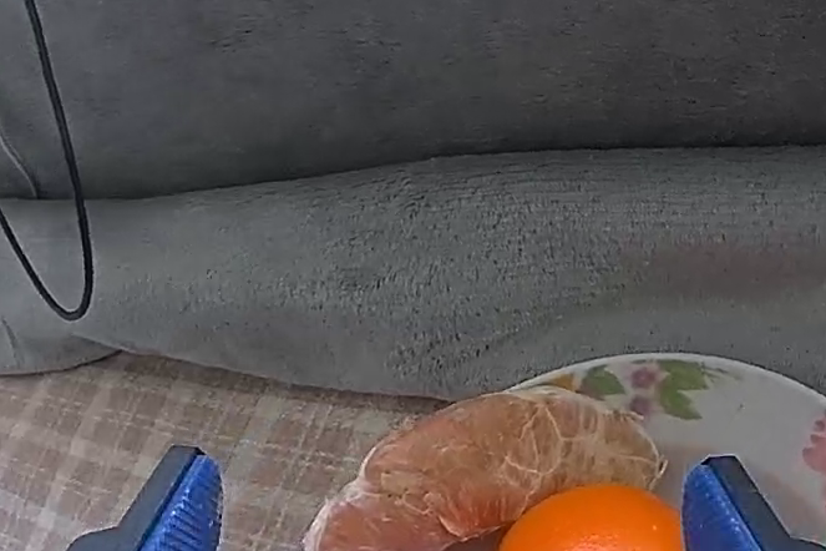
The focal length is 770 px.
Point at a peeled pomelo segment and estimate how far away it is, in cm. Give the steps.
Location: (465, 469)
Edges: (304, 546), (629, 414)
Apparent span = sqrt((629 - 304)^2 + (546 - 414)^2) = 351 px
Real span: about 10.2 cm
Distance = focal length * real span / apparent span = 770 * 10.2 / 351 = 22.4 cm
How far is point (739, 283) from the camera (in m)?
0.218
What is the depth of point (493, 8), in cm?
20.3
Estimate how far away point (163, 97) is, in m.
0.269
